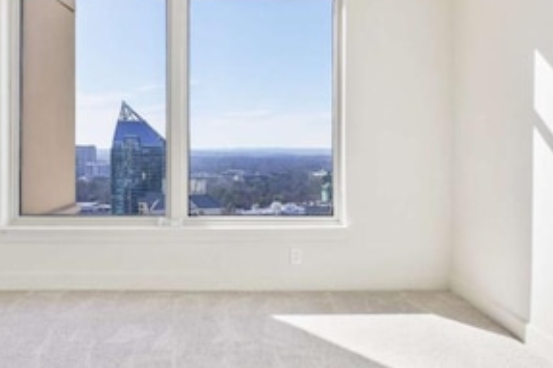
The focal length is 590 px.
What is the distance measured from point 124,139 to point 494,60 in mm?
2394

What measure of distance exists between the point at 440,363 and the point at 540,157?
1058 millimetres

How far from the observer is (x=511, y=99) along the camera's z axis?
307 cm

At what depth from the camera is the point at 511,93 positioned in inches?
121

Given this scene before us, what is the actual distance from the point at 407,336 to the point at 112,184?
7.05ft

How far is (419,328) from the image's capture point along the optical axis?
3.21m

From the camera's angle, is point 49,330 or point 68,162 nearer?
point 49,330

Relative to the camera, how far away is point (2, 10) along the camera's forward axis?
3.73 metres

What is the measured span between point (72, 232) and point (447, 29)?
2.79 m

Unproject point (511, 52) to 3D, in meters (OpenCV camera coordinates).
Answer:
(1.22, -0.69, 3.05)

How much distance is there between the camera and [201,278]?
12.8 feet

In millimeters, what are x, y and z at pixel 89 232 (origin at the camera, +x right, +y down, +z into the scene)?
(-1221, 303, 3833)

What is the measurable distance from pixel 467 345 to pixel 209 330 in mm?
1286

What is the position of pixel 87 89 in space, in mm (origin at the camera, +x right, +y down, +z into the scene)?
(-1297, -654, 3950)

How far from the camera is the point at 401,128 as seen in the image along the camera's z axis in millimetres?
3878

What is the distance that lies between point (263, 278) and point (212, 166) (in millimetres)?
821

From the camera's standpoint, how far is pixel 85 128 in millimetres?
3976

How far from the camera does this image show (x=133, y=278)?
3877 millimetres

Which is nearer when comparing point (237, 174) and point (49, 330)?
point (49, 330)

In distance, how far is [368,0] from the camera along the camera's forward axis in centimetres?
380

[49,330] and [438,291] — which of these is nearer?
[49,330]
